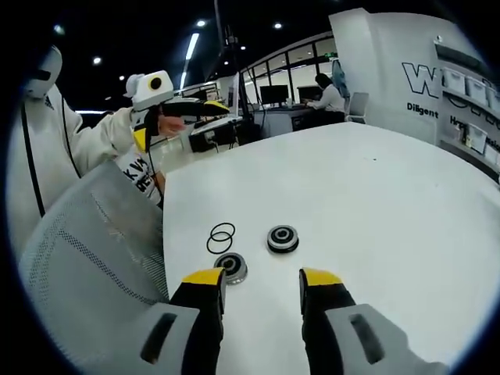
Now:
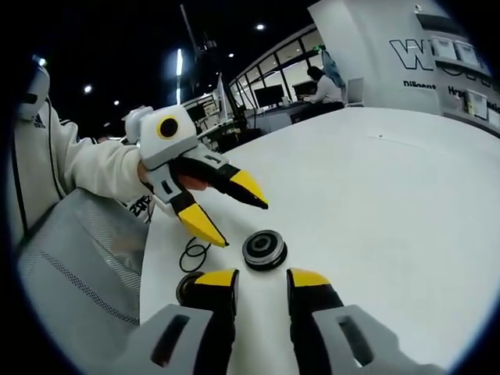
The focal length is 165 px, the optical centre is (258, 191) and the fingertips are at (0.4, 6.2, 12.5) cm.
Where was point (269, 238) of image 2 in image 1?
[288, 231]
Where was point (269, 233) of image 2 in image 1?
[287, 228]
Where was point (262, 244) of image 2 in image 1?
[283, 235]
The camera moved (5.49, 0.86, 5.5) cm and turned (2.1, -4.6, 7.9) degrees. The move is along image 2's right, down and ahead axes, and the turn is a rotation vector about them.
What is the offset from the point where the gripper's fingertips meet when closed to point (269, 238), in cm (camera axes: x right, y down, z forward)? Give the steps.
Match in image 1: (288, 231)
Lens distortion: small
Without the rotation = (288, 231) rotated by (-2.1, 4.6, -7.9) degrees = (308, 233)
Disparity in x = 308 − 269 = 39 px
Pixels from centre = 308 − 258 = 50 px
Depth = (focal length × move right − pixels from centre × move ahead) / disparity = (165 × 5.49 − 50 × 5.5) / 39 = (905.85 − 275) / 39 = 630.85 / 39 = 16.2 cm
Right of the camera = (x − centre x) × depth / focal length = (269 − 258) × 16.2 / 165 = 1.1 cm
Down from the camera = (y − centre y) × depth / focal length = (238 − 191) × 16.2 / 165 = 4.6 cm
Offset = (right, down, depth) − fingertips = (1.1, 4.6, 16.2) − (0.4, 6.2, 12.5) = (0.7, -1.6, 3.7) cm
Between the fingers? no
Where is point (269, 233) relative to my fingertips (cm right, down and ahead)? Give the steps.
Match in image 1: (287, 228)
Lens distortion: small
Without the rotation = (287, 228) rotated by (-2.1, 4.6, -7.9) degrees = (307, 230)
Disparity in x = 307 − 269 = 38 px
Pixels from centre = 307 − 258 = 49 px
Depth = (focal length × move right − pixels from centre × move ahead) / disparity = (165 × 5.49 − 49 × 5.5) / 38 = (905.85 − 269.5) / 38 = 636.35 / 38 = 16.7 cm
Right of the camera ≈ 1.2 cm
Down from the camera ≈ 4.4 cm
Offset = (right, down, depth) − fingertips = (1.2, 4.4, 16.7) − (0.4, 6.2, 12.5) = (0.8, -1.8, 4.2) cm
Between the fingers? no
